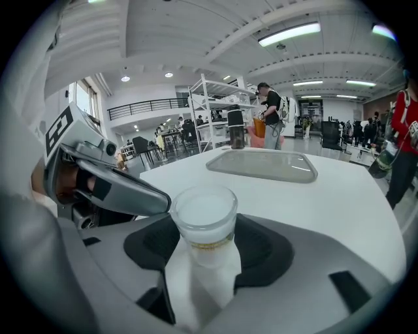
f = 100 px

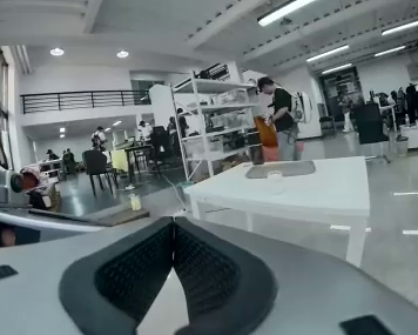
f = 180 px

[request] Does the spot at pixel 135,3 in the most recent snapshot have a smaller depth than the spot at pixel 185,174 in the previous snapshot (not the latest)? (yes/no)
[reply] No.
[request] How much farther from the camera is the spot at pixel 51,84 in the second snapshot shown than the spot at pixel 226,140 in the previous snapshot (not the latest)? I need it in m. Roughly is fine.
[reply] 2.8 metres.
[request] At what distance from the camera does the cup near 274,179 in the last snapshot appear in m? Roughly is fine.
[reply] 0.7 metres.
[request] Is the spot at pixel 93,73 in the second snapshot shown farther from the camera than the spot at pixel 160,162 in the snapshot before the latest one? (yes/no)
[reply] Yes.
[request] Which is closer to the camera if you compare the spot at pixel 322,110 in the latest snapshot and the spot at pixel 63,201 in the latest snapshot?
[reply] The spot at pixel 63,201 in the latest snapshot.
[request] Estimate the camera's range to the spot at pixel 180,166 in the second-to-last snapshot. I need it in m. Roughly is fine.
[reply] 0.5 metres.
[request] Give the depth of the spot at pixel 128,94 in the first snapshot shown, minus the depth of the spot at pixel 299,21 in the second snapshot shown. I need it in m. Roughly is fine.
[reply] 2.0 metres.
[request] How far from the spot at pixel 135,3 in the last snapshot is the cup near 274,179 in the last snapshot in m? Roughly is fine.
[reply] 2.6 metres.
